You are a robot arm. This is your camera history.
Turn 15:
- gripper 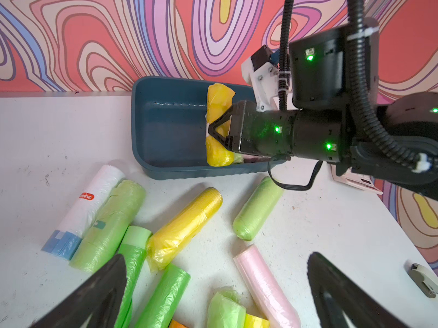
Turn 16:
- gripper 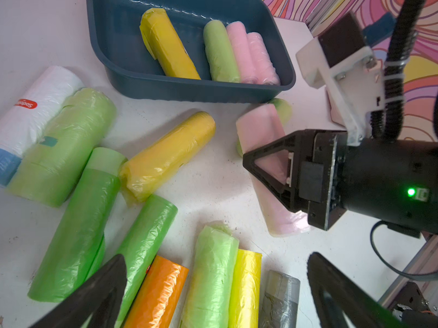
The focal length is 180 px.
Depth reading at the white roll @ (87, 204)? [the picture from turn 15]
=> Depth: 11.4 inches.
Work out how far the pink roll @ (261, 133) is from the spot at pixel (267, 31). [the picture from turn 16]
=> It's about 13.5 inches.
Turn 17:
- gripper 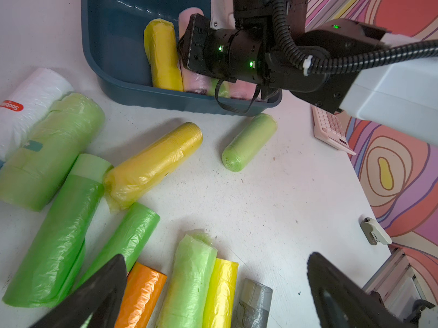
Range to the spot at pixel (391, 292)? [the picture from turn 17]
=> 18.6 inches.
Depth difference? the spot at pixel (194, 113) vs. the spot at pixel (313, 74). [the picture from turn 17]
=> Just about 7.5 inches.
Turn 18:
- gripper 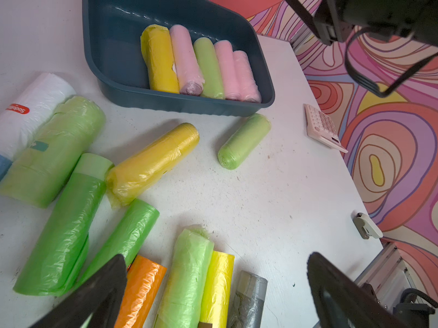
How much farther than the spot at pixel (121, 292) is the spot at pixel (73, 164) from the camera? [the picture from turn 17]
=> 5.2 inches behind.
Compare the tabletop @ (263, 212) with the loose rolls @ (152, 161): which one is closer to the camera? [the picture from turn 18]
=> Going with the loose rolls.
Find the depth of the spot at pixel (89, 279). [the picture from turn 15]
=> That's 3.0 inches.
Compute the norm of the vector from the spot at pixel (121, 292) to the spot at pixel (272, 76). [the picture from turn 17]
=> ~8.5 inches
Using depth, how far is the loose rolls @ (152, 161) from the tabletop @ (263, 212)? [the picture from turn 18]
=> ~9.6 inches
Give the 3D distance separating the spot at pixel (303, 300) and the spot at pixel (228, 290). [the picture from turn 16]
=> Just about 6.5 inches.
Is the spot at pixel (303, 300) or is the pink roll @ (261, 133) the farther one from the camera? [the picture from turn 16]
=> The spot at pixel (303, 300) is further away.
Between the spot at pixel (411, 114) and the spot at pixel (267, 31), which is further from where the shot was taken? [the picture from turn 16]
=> The spot at pixel (411, 114), I'd say.
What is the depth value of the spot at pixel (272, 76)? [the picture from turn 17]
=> About 8.0 inches from the camera.
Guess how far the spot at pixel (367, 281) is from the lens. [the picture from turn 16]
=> 14.4 inches, roughly.
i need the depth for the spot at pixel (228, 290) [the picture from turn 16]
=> It's roughly 8.6 inches from the lens.
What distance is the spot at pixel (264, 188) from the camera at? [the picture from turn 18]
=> I'd say 16.0 inches.
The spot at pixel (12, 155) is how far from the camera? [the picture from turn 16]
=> Depth: 7.1 inches.
